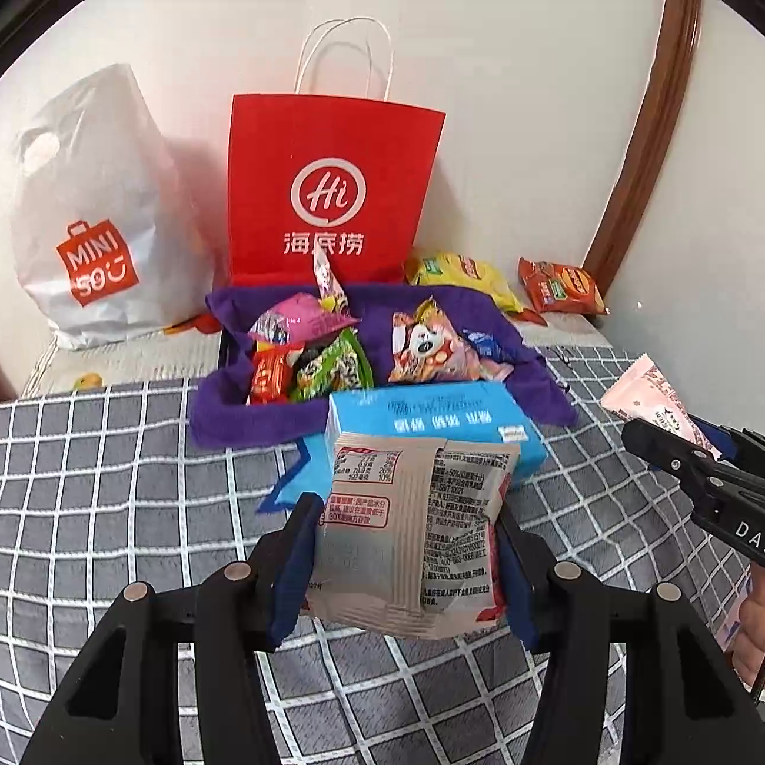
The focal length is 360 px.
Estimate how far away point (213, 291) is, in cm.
36.2
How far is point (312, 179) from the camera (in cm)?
33.0
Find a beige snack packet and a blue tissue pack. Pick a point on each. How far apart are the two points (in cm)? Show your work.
Beige snack packet: pixel (405, 535), depth ≈ 9.7 cm
Blue tissue pack: pixel (481, 412), depth ≈ 27.8 cm
Difference across the image ≈ 6.9 cm
Depth difference = 27.8 - 9.7 = 18.1 cm
Distance = √(difference across the image² + depth difference²) = √(6.9² + 18.1²) = 19.4 cm
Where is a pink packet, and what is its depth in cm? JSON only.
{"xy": [297, 319], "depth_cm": 31.6}
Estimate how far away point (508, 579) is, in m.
0.081
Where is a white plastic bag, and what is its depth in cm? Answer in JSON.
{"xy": [114, 259], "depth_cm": 26.7}
